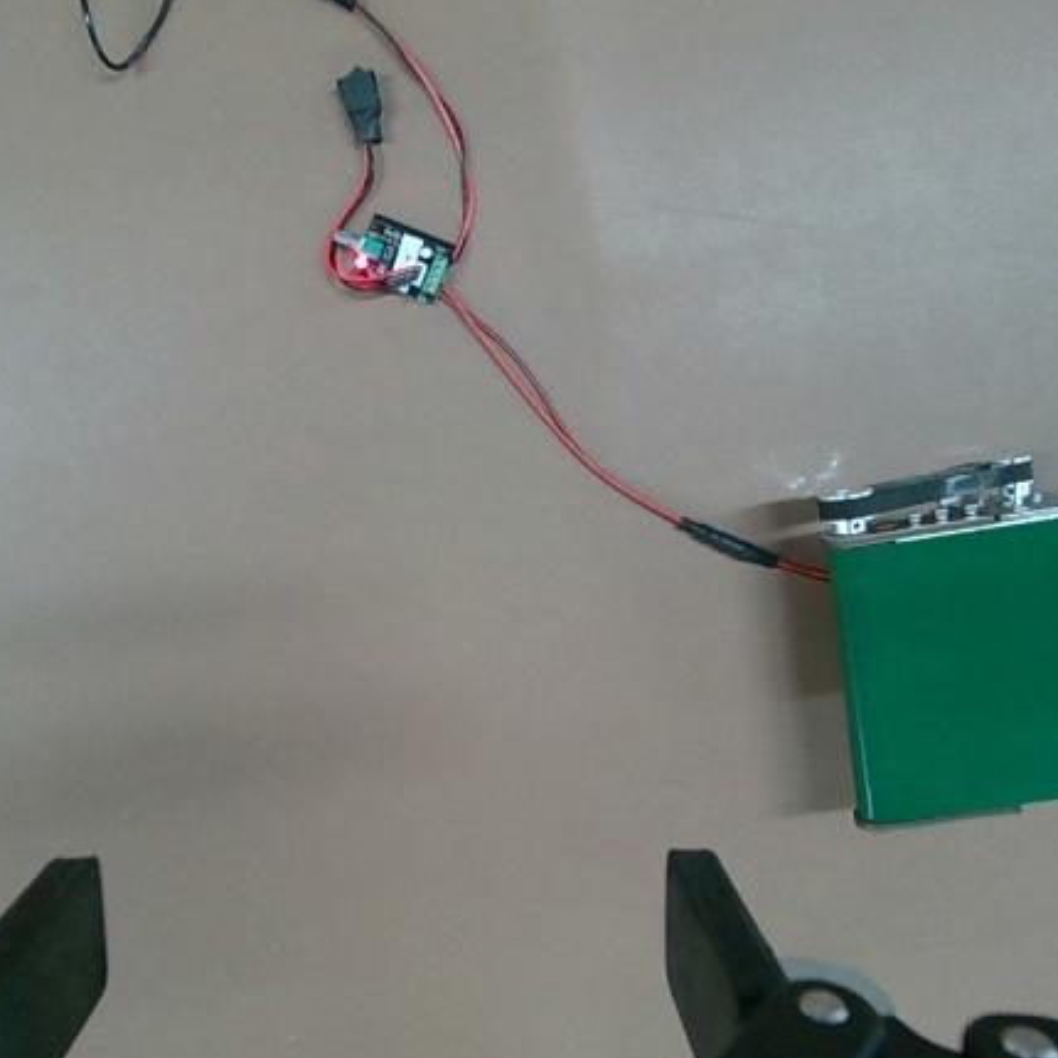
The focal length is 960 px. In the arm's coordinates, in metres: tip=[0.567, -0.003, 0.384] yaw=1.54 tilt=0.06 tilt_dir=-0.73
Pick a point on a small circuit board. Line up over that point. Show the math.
Small circuit board: at (397, 247)
Going straight down, the gripper lands at: (458, 533)
Error right in the picture ≈ -0.031 m
Error up in the picture ≈ 0.161 m
Picture right, in the arm's axes = (cos(yaw), sin(yaw)) = (cos(1.54), sin(1.54)) = (0.031, 1.000)
Picture up, in the arm's axes = (-sin(yaw), cos(yaw)) = (-1.000, 0.031)
Move = error right × picture right + error up × picture up = -0.031 × (0.031, 1.000) + 0.161 × (-1.000, 0.031) = (-0.162, -0.026) m
New position = tip + move = (0.567, -0.003) + (-0.162, -0.026) = (0.405, -0.029) m
Distance to move = √((-0.162)² + (-0.026)²) = 0.164 m
Already lined up (within 0.02 m)? 0.164 ≥ 0.02, so no
